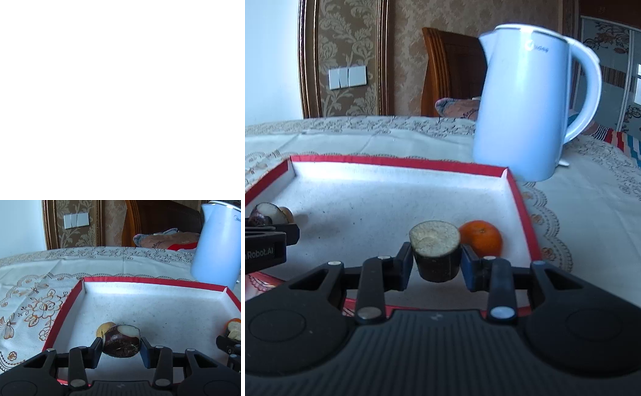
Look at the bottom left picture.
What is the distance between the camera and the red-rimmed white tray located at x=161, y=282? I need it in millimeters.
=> Somewhere near 270 millimeters.
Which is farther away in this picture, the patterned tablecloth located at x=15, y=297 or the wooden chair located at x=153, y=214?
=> I think the wooden chair.
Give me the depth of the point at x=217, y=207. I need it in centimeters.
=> That's 24.1 centimeters.
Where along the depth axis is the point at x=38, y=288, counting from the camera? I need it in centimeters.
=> Its depth is about 30.2 centimeters.
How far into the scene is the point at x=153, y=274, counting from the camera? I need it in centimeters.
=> Estimated at 36.8 centimeters.
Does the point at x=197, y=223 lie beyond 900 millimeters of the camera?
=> Yes.
